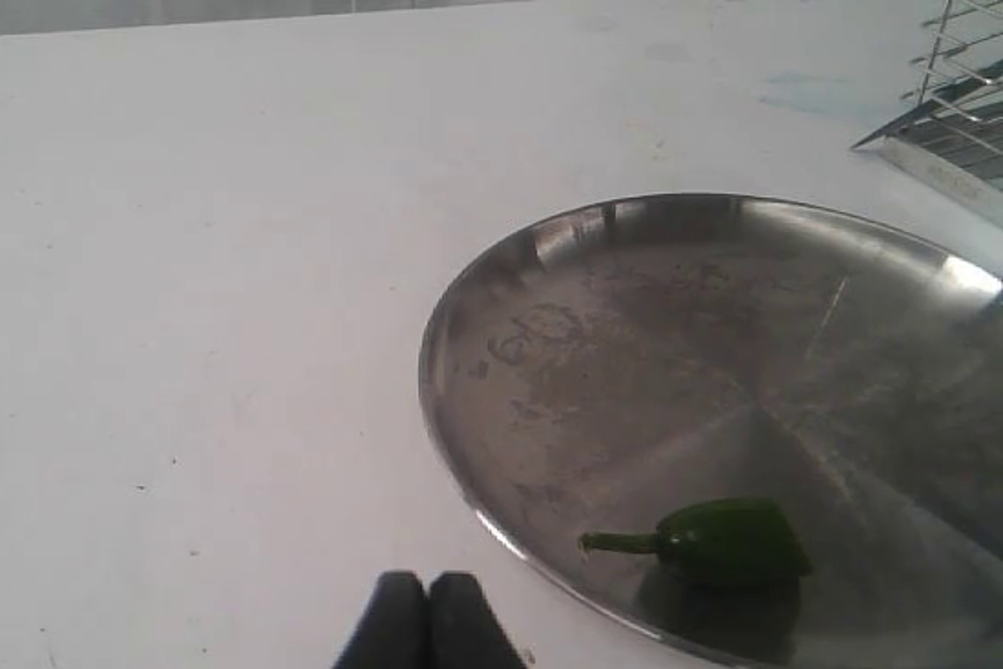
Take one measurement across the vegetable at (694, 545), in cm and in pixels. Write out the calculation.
Real size ≈ 5.5 cm
Endpoints: (609, 551), (795, 538)
Size in the image = √((795 − 609)² + (551 − 538)²) = 186 px
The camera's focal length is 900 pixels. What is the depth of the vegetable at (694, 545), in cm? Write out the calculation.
Depth = focal length × real size ÷ size in the image = 900 × 5.5 ÷ 186 = 26.6 cm
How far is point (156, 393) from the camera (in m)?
0.346
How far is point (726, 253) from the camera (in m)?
0.421
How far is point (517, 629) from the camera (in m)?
0.265
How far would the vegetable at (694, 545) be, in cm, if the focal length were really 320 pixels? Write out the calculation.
Depth = focal length × real size ÷ size in the image = 320 × 5.5 ÷ 186 = 9.5 cm
